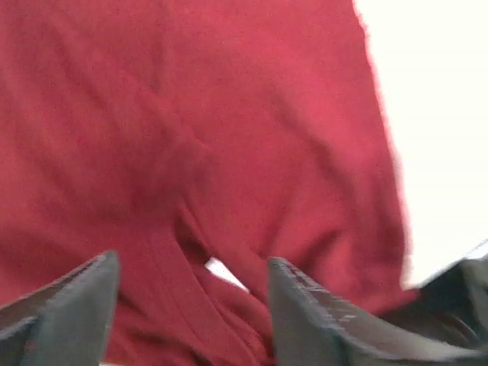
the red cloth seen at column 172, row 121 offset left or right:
Left: 1.8 cm.
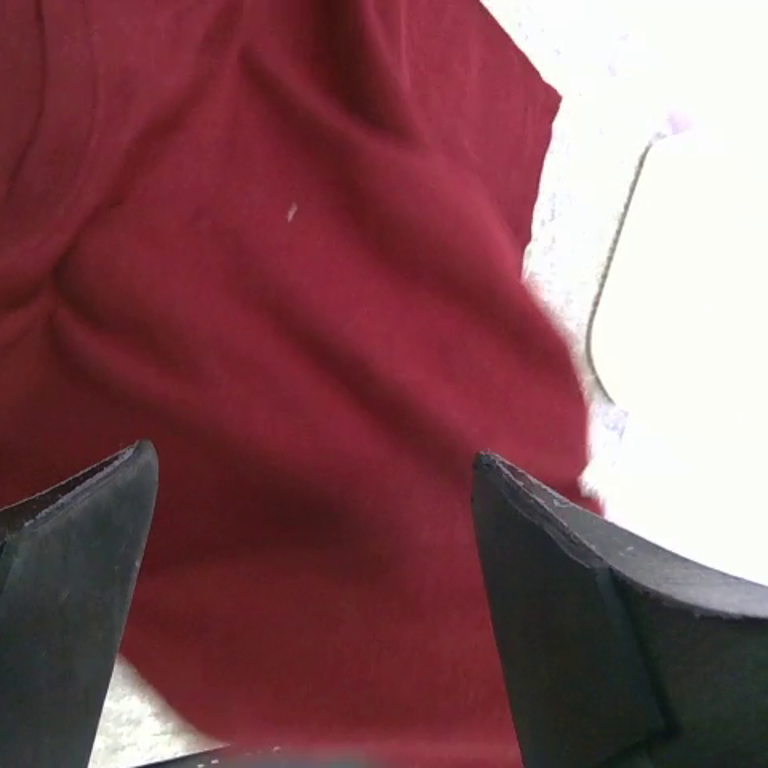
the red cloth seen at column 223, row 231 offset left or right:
Left: 5.1 cm.
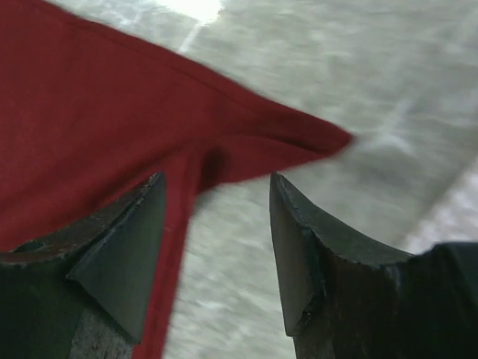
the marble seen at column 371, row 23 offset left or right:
Right: 7.9 cm.
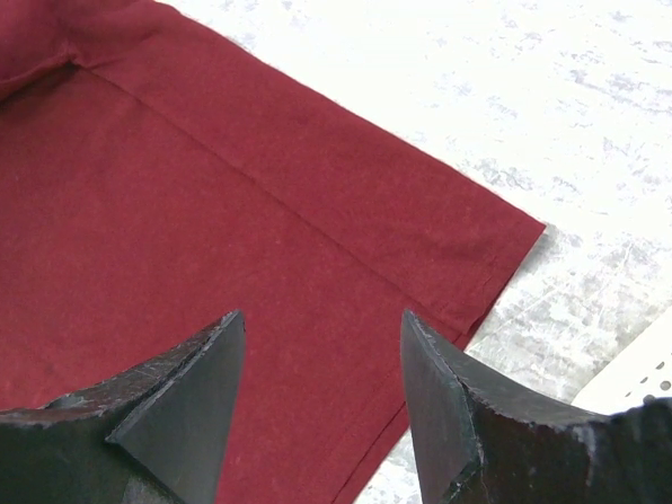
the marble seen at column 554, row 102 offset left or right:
Right: 14.2 cm.
